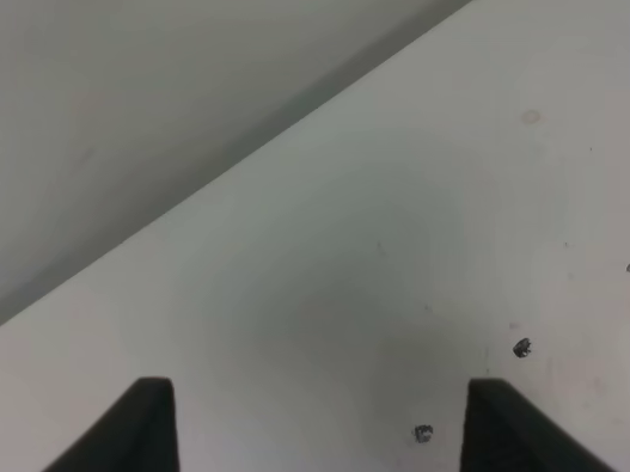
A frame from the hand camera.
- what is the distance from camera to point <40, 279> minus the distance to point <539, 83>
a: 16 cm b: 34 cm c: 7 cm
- c
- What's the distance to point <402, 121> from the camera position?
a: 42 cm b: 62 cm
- a
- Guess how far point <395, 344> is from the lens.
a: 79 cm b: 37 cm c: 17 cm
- b
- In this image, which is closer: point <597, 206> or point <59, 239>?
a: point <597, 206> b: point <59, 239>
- a
